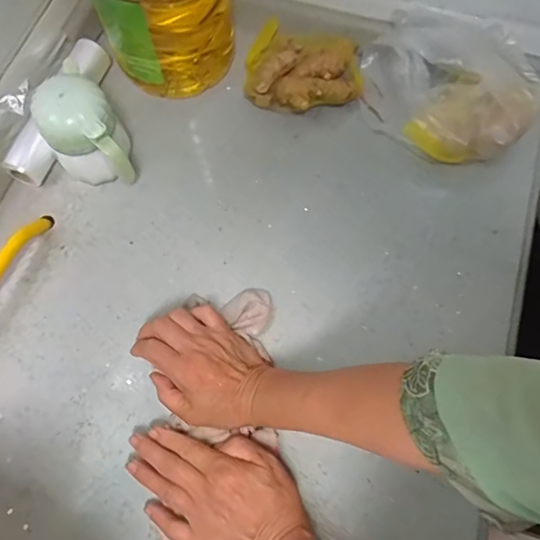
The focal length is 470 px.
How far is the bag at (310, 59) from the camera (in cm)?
60.6
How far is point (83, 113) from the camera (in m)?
0.493
